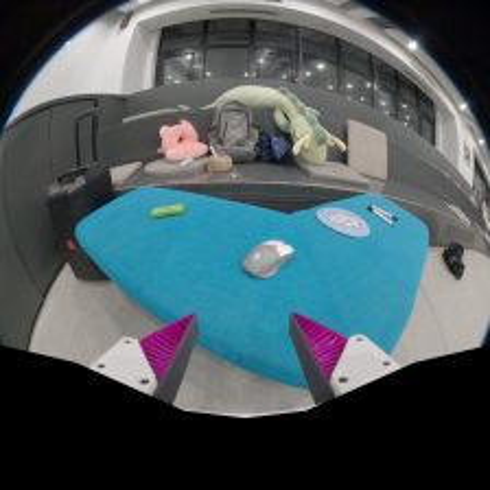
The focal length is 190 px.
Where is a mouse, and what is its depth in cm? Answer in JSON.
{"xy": [265, 259], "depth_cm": 37.9}
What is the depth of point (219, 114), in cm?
100.8
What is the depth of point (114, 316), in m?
0.697
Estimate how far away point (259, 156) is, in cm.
121.5
